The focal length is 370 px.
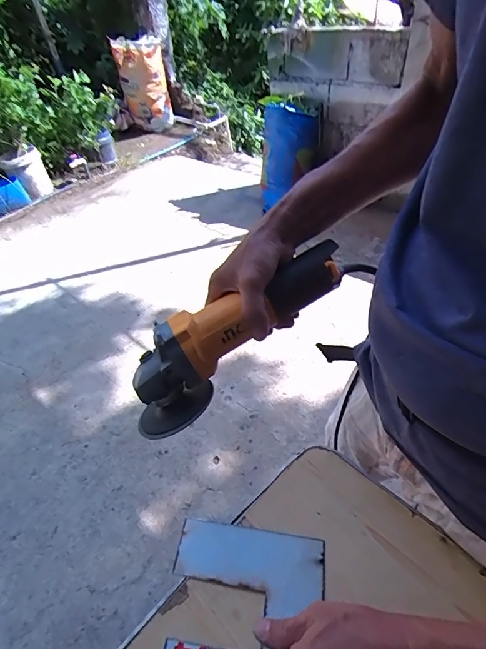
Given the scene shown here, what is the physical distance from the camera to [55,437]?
140.8 centimetres

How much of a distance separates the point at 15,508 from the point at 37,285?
136.0 cm

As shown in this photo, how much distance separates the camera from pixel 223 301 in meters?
0.396

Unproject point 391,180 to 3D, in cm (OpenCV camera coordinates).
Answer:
(15.9, -15.4, 39.2)

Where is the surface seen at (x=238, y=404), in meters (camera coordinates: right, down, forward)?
(-0.015, 0.304, 1.390)

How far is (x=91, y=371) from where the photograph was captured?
1.596 meters

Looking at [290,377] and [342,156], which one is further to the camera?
[290,377]

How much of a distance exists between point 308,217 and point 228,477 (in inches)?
40.53

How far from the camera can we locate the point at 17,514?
122.0 centimetres

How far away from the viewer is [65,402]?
4.947 feet

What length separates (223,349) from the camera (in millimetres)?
389

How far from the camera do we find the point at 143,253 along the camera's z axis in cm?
276.7

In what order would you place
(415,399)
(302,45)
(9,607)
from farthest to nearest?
(302,45), (9,607), (415,399)

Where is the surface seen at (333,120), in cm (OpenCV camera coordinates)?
(54.7, -123.3, 222.3)

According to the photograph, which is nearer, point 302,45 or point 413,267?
point 413,267

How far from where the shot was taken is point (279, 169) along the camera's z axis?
91.52 inches

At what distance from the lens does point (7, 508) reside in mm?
1245

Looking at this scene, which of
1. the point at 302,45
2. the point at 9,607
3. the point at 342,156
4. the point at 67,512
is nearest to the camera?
the point at 342,156

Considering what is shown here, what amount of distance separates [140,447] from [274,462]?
48.5 centimetres

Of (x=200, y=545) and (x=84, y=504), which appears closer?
(x=200, y=545)

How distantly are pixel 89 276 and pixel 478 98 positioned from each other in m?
2.175

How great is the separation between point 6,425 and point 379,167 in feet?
5.369

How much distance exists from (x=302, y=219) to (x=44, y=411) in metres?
1.484
